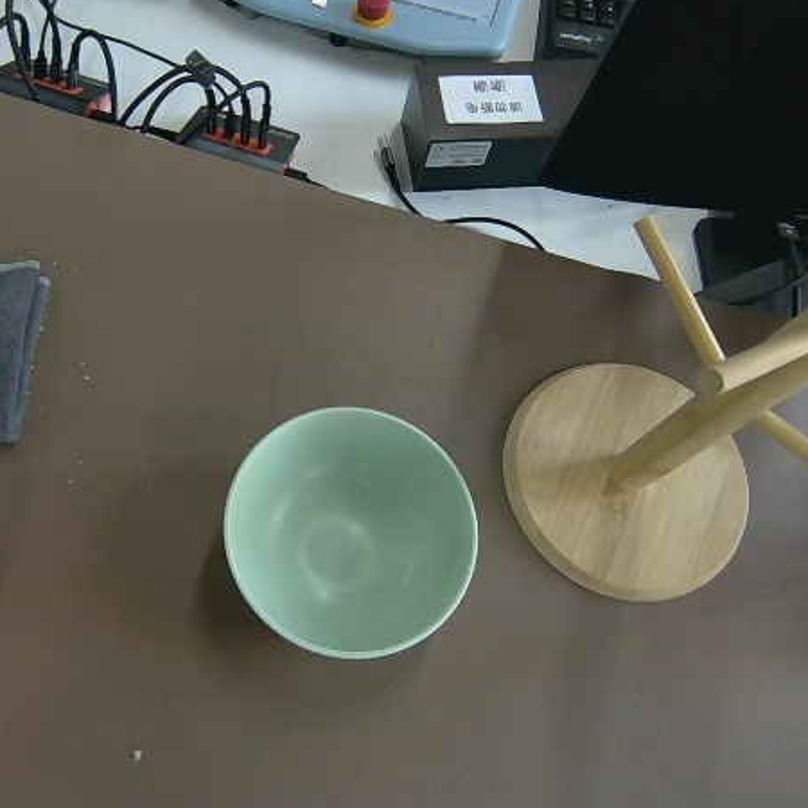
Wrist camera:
Depth to the pale green bowl at (352, 521), please.
About 483 mm
Could a parallel gripper set to 200 mm close around the pale green bowl at (352, 521)? Return a boolean.
True
